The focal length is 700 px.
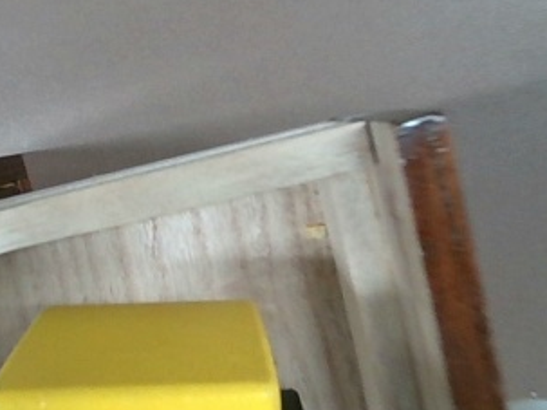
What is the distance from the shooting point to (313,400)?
19.3 cm

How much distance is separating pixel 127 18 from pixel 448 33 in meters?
0.14

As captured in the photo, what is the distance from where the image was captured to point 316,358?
191 mm

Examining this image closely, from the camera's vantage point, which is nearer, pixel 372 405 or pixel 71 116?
pixel 372 405

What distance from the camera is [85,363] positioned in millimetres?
125

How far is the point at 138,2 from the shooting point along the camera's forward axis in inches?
11.64

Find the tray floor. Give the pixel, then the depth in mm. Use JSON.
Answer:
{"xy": [210, 250], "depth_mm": 183}

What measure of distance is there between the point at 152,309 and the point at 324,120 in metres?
0.17

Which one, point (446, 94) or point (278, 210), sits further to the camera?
point (446, 94)

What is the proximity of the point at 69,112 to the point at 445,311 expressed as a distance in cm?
21.5

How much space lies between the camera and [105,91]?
0.30 metres

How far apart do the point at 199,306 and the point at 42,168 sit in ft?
0.59

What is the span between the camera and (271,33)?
0.30m

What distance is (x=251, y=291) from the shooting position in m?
0.19

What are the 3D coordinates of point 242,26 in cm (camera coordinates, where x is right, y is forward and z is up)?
(-1.3, 29.6, 7.7)

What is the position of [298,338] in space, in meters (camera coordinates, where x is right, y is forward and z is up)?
(0.006, 0.190, -0.035)

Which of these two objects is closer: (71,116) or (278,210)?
(278,210)

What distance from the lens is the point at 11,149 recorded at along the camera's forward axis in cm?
30.6
